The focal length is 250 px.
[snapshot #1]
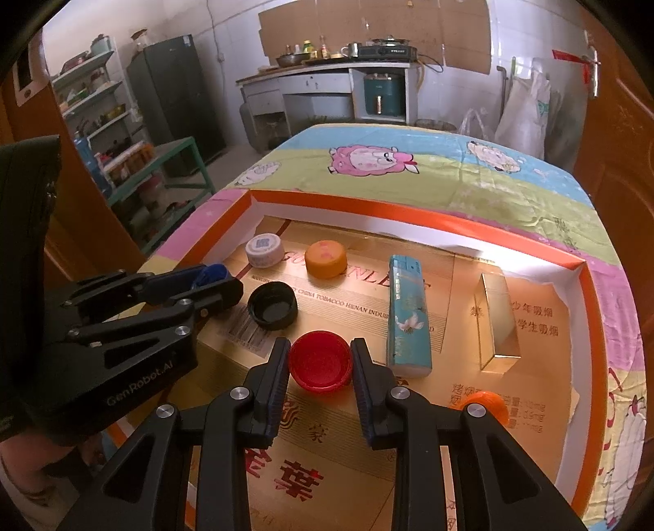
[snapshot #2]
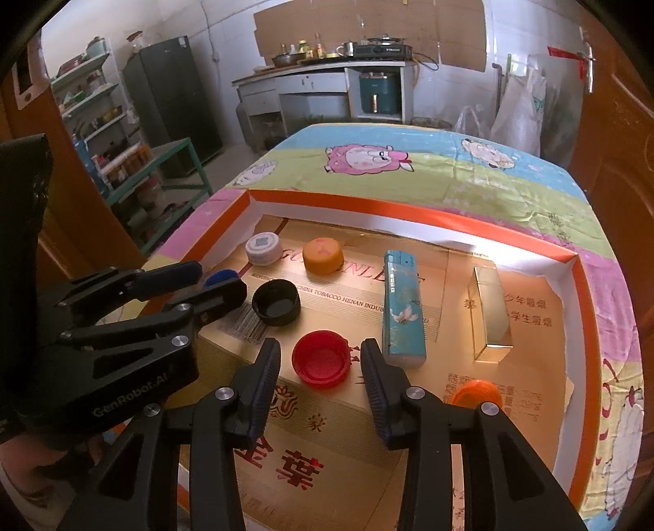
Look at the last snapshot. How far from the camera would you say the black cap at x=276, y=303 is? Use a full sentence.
The z-distance from the camera to the black cap at x=276, y=303 is 163 mm.
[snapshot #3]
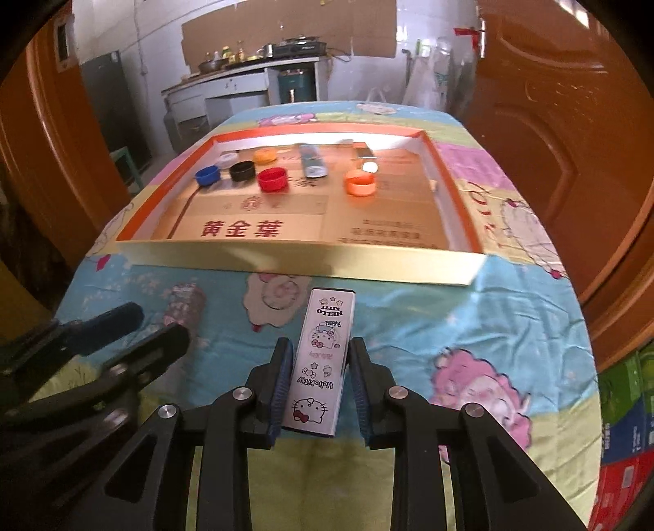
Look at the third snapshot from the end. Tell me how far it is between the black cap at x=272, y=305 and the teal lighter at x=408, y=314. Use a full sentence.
The distance from the black cap at x=272, y=305 to the teal lighter at x=408, y=314 is 82 mm.
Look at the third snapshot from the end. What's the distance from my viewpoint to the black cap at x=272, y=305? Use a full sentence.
Looking through the camera, the black cap at x=272, y=305 is about 156 mm away.
